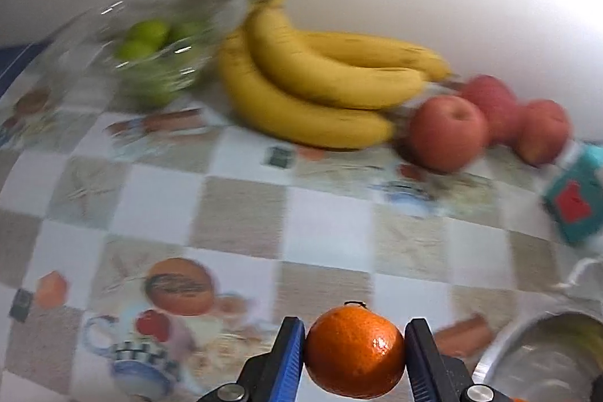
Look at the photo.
<question>Looking at the orange @ 355,351, how wide is it?
Options: 3.4 centimeters | 1.8 centimeters</question>
<answer>3.4 centimeters</answer>
<question>Camera distance of the orange @ 355,351?
Options: 21.3 centimeters | 5.1 centimeters | 43.4 centimeters | 10.4 centimeters</question>
<answer>10.4 centimeters</answer>
